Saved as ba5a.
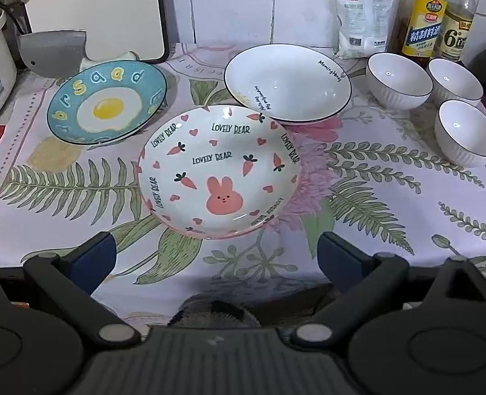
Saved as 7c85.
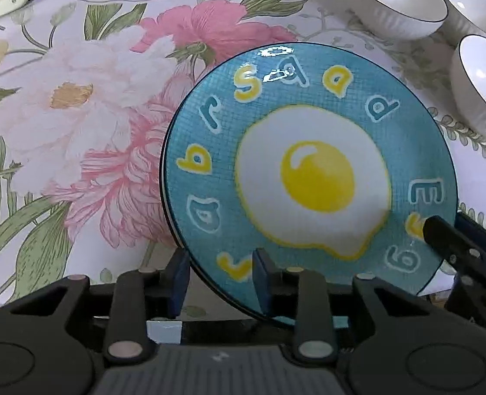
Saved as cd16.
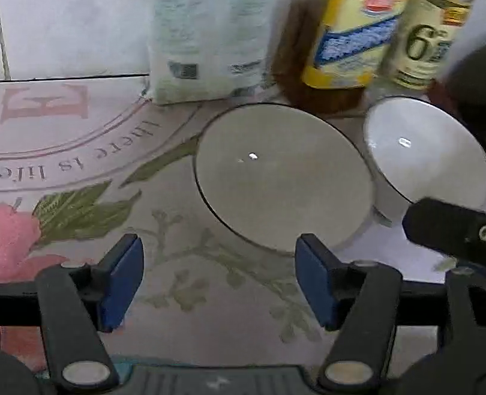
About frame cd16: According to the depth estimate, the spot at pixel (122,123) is 350 mm from the camera.
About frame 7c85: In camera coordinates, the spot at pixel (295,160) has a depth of 223 mm.
